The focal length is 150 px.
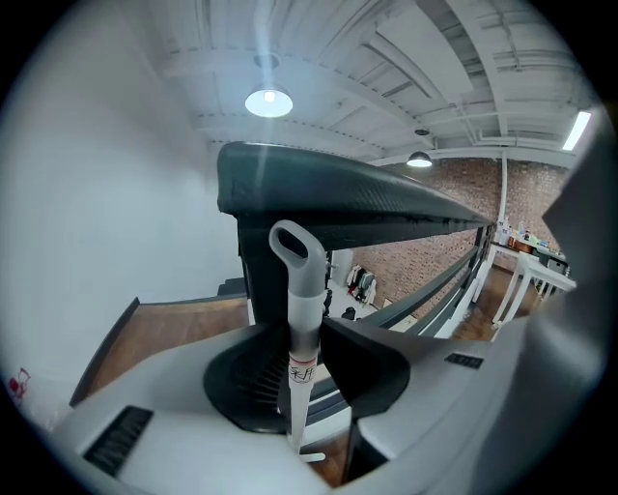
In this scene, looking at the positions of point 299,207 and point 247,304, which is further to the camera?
point 247,304

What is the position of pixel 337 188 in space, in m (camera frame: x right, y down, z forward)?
(0.025, -0.047, 0.116)

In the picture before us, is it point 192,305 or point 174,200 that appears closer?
point 192,305

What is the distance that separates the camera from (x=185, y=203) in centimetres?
261.4

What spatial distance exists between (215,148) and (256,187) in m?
6.047

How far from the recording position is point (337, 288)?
7.540 m

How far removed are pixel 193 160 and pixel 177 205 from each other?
1472 millimetres

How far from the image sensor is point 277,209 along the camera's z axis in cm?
10.5

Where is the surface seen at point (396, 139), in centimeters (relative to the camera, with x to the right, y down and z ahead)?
(299.8, -353.6, 383.2)

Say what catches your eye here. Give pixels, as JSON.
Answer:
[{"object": "broom", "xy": [304, 320]}]

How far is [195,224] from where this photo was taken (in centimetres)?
321.7

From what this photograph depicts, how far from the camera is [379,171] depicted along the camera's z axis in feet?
0.437

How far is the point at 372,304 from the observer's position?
610.9cm

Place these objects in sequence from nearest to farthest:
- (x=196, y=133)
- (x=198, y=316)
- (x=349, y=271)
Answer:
(x=198, y=316)
(x=196, y=133)
(x=349, y=271)

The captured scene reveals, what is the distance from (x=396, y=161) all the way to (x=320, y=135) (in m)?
2.977

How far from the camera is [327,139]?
394.0cm

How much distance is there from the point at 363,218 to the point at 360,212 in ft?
0.039

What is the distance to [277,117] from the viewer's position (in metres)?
3.056
